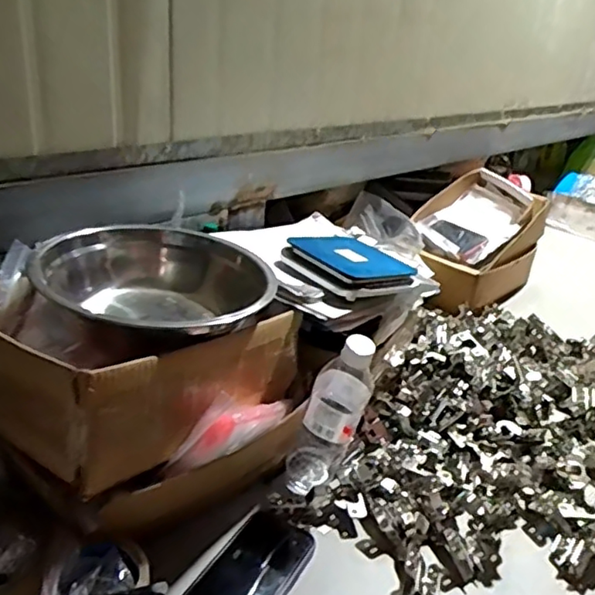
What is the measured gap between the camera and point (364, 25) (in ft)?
3.158

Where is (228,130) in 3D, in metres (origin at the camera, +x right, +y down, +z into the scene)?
(-0.099, -0.238, 0.864)

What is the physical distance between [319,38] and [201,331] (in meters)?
0.540

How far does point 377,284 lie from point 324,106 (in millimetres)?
388

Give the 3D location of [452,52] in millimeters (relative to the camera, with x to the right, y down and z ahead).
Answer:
(301, -477, 1176)

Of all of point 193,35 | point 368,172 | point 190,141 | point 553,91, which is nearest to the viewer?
point 193,35

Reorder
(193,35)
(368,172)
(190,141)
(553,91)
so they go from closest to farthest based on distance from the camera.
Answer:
(193,35), (190,141), (368,172), (553,91)

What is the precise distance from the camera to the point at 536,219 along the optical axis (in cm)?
126.8

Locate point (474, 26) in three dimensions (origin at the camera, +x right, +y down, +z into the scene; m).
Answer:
(0.350, -0.534, 1.193)

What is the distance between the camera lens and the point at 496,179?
1.321 meters

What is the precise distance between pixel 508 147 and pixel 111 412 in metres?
1.243

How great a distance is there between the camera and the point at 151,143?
2.562ft

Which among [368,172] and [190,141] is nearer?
[190,141]

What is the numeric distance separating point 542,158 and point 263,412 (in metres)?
1.861

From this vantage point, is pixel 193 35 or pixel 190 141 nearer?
pixel 193 35

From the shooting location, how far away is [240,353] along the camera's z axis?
0.636 meters

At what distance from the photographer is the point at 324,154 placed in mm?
1015

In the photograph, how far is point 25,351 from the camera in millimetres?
527

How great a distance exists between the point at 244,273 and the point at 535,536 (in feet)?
1.518

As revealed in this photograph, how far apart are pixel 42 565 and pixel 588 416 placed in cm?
75.1

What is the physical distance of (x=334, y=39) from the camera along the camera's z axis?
928mm

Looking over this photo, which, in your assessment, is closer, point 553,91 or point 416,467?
point 416,467

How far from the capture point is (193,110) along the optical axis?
80.2 cm
